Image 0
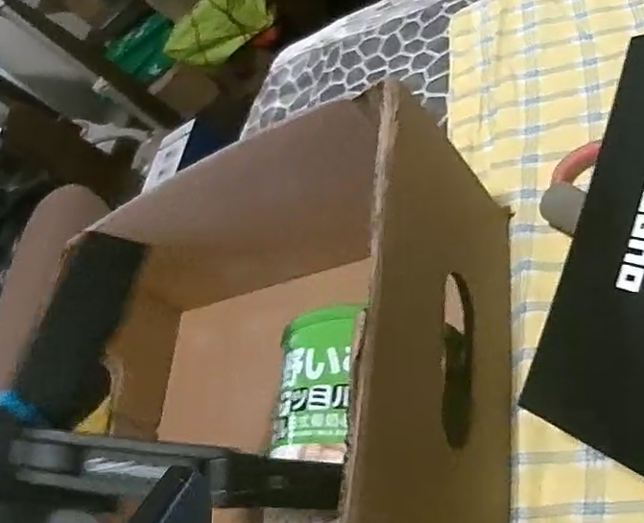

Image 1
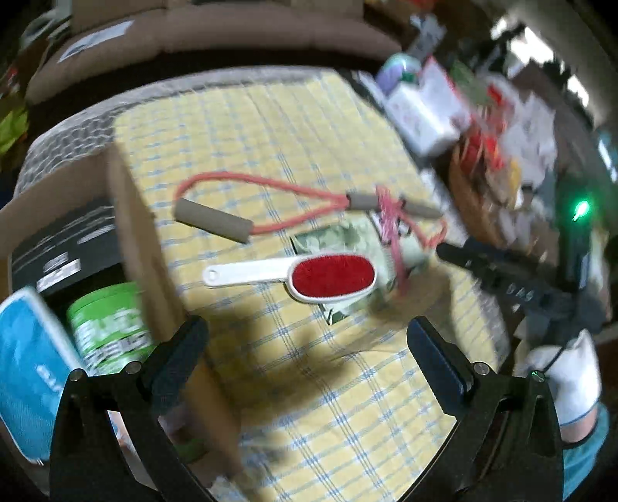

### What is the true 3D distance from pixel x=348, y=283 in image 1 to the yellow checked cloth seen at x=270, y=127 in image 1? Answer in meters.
0.280

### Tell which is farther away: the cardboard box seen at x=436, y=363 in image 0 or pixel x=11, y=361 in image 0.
pixel x=11, y=361 in image 0

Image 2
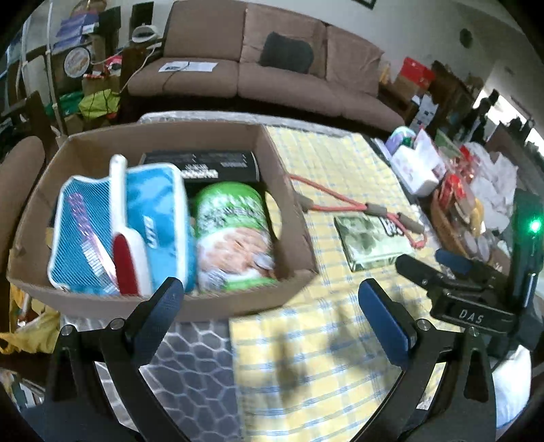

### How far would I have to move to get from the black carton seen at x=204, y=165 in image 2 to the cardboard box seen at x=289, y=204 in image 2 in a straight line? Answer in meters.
0.151

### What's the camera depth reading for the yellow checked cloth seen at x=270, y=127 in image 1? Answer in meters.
0.356

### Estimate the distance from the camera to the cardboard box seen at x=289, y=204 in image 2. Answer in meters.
0.226

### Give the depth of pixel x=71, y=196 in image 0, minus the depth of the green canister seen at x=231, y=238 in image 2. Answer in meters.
0.779

